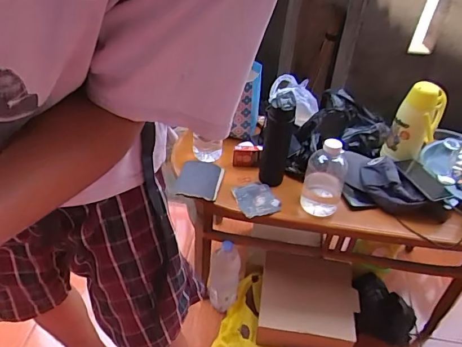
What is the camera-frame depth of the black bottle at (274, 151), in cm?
107.0
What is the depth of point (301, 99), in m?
1.204
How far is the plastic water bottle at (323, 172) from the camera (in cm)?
100.6
